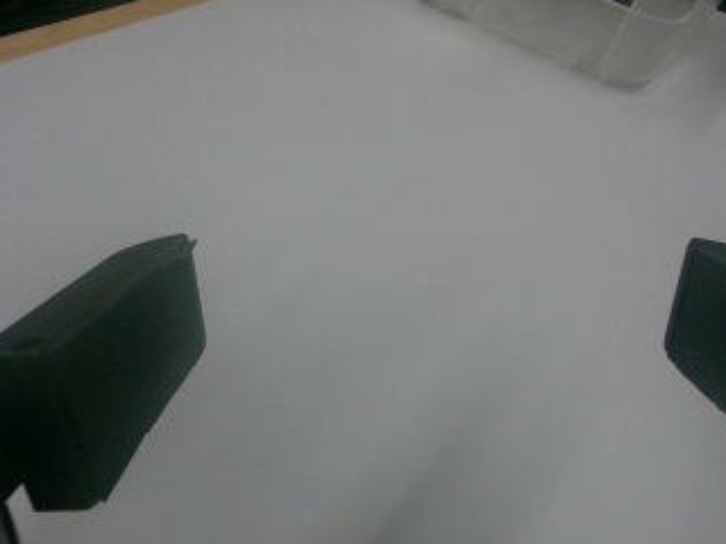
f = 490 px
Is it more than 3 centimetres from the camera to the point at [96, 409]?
yes
